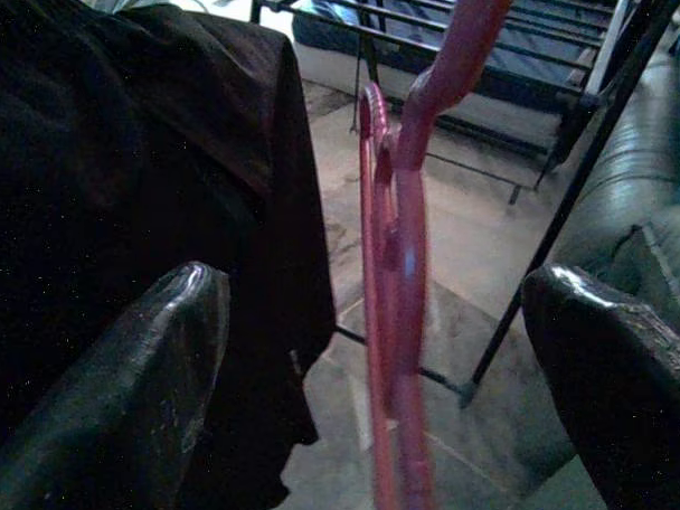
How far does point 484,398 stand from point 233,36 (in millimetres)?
755

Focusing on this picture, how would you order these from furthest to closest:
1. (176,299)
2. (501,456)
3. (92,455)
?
(501,456)
(176,299)
(92,455)

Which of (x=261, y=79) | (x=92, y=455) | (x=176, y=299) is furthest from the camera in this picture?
(x=261, y=79)

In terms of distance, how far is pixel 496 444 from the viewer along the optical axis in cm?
77.7

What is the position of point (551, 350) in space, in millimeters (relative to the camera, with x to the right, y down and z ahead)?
(41, 19, 88)

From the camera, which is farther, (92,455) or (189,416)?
(189,416)

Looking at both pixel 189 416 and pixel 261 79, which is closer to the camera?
pixel 189 416

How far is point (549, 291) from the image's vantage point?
88mm

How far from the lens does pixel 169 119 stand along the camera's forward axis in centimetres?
22.2

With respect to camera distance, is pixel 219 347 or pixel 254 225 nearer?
pixel 219 347

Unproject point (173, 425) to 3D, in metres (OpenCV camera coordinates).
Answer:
(-0.027, 0.028, 0.074)

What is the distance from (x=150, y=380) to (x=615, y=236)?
55.9 cm

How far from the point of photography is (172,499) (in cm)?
7.7

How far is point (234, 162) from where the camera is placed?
0.806ft

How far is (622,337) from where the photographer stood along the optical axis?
0.068m

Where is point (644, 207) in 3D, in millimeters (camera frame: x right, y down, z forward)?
(356, -56, 525)

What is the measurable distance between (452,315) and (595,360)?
0.868 meters

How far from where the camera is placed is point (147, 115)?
216mm

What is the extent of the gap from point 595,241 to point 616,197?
0.273 feet

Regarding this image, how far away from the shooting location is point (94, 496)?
0.057 meters

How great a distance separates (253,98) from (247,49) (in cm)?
3.2

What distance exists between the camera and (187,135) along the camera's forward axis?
22.7 centimetres

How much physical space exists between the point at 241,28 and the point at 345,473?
0.699m
